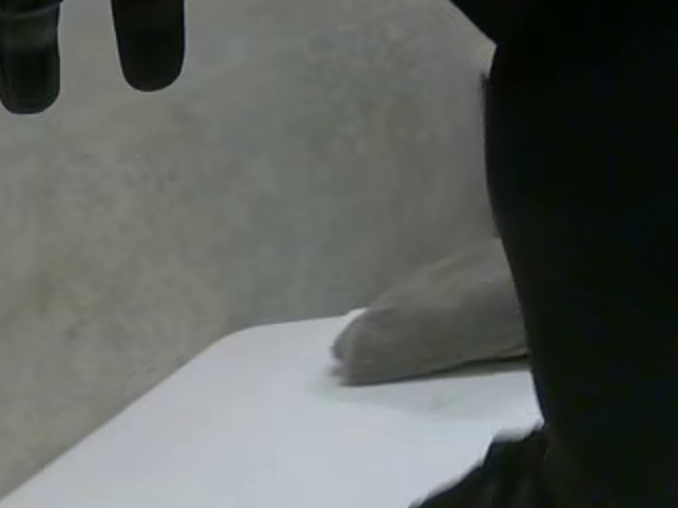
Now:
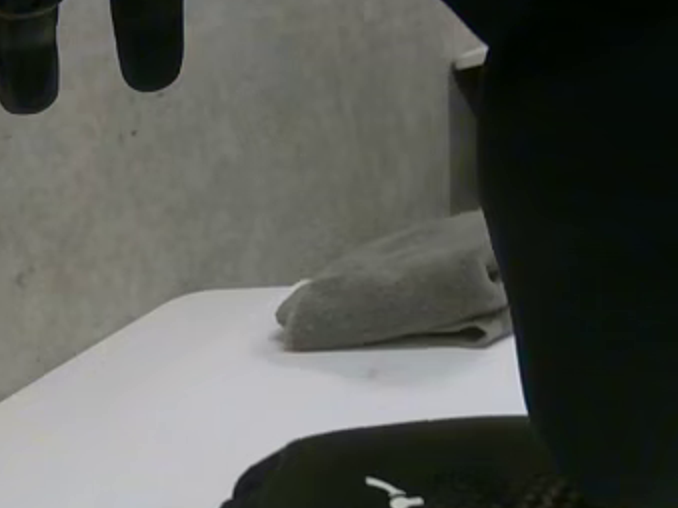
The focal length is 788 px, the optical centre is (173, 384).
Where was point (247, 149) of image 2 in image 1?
[284, 181]
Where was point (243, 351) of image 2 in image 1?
[300, 388]
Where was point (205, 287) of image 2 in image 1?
[253, 322]
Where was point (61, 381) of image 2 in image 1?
[119, 430]
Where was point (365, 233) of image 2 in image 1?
[409, 252]
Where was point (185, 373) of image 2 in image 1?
[244, 415]
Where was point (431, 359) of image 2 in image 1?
[497, 384]
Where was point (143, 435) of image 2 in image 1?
[209, 483]
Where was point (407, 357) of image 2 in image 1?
[471, 384]
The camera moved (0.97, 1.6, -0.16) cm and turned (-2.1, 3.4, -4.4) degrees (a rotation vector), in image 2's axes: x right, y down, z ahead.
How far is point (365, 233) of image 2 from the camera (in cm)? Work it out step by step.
In image 1: (409, 252)
Lens distortion: small
Corrected for the turn = (409, 252) rotated by (2.1, -3.4, 4.4) degrees = (371, 241)
Shift in y = 241 - 233 = 8 px, too small to triangulate
Depth by eye: about 138.9 cm
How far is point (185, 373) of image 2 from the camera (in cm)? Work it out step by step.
In image 1: (244, 415)
Lens distortion: small
Corrected for the turn = (244, 415) rotated by (2.1, -3.4, 4.4) degrees = (196, 390)
Shift in y = 390 - 373 = 17 px
Pixels from centre = 390 - 384 = 6 px
Depth = (focal length * move down - pixels from centre * move ahead) / shift = (788 * 1.6 - 6 * (-0.16)) / 17 = (1260.8 - (-0.96)) / 17 = 1261.76 / 17 = 74.2 cm
